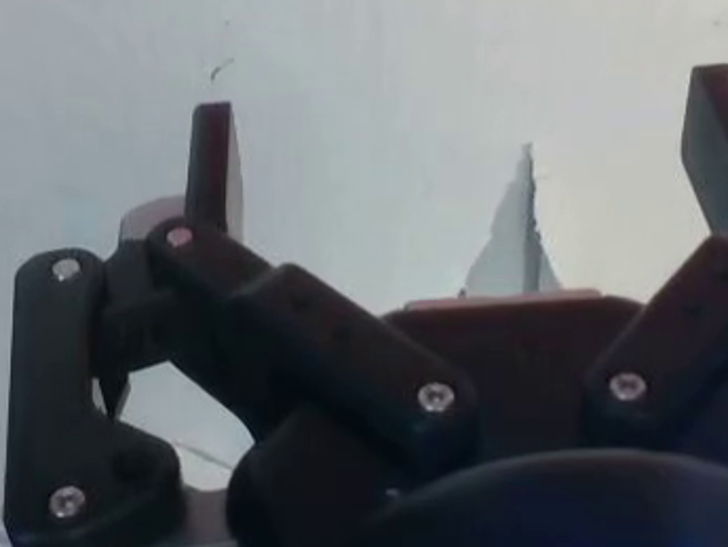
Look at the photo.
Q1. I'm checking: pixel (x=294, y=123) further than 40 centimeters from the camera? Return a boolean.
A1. True

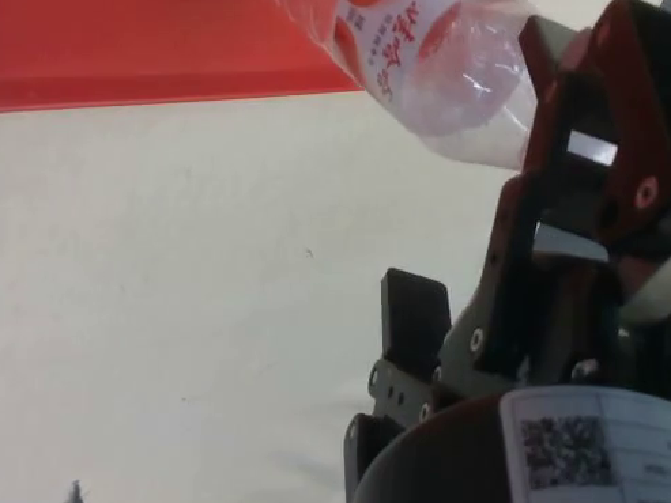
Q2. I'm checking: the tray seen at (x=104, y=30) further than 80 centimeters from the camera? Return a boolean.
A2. False

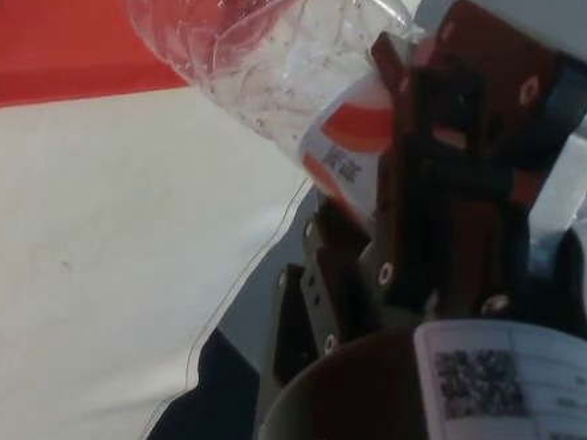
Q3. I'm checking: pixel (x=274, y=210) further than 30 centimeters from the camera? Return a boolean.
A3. True

